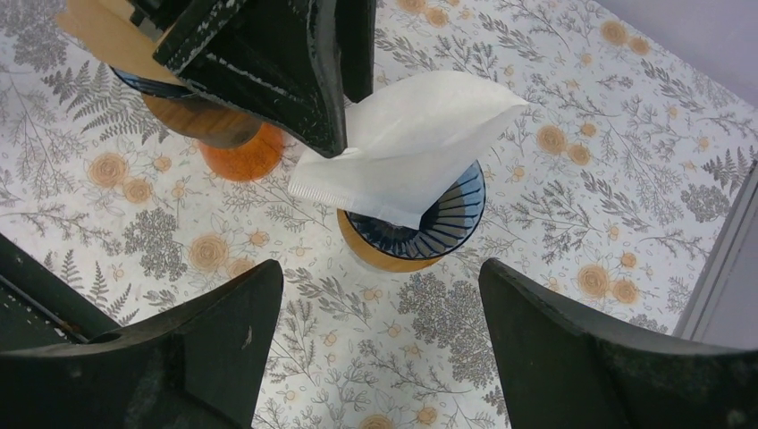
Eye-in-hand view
The side of the gripper that the dripper at (449, 219) is on is the right.
In this image, the depth of the dripper at (449, 219) is roughly 10.9 inches.
